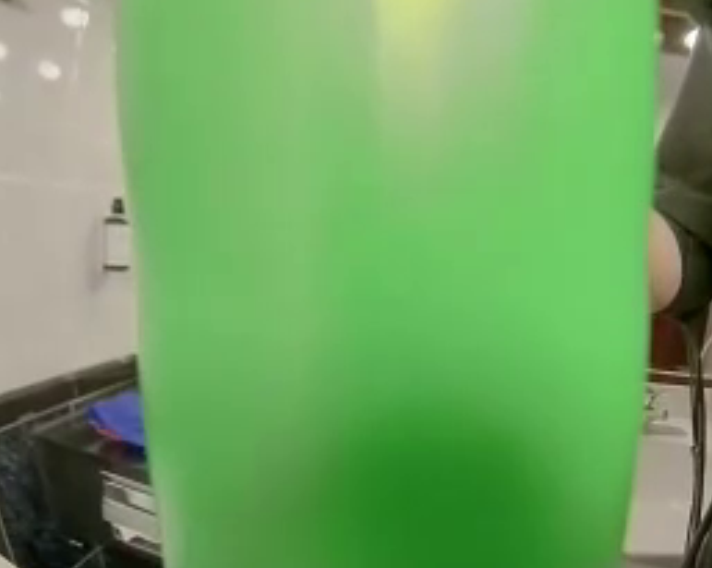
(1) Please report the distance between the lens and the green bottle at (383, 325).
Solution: about 0.042m
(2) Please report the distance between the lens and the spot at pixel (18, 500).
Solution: about 0.655m
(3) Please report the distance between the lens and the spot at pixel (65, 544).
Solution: about 0.748m
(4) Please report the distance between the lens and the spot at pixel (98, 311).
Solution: about 0.910m
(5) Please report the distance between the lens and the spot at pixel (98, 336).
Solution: about 0.909m
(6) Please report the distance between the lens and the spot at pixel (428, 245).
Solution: about 0.042m
